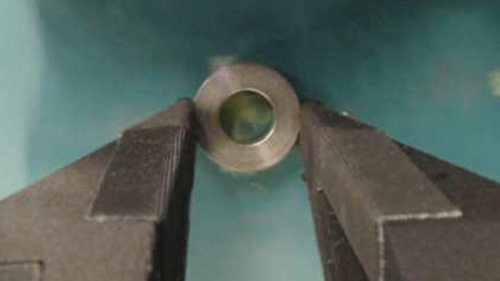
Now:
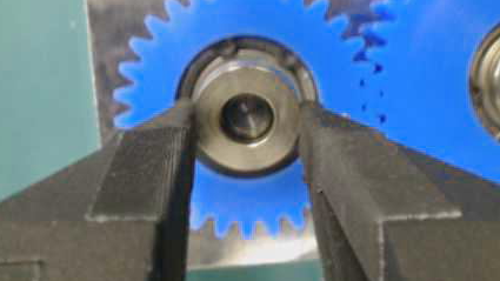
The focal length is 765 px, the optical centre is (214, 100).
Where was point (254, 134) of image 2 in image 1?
moved
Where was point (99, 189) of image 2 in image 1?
on the gripper
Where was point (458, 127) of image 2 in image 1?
out of view
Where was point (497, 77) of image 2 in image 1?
out of view
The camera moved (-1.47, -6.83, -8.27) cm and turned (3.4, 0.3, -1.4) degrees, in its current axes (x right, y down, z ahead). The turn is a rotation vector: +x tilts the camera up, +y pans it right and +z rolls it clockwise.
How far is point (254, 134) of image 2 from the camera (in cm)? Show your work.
In image 1: it moved, so can't triangulate
Depth by eye: about 17.8 cm
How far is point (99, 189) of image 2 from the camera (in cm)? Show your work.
In image 1: it moves with the camera, so can't triangulate
Depth by eye: about 10.1 cm
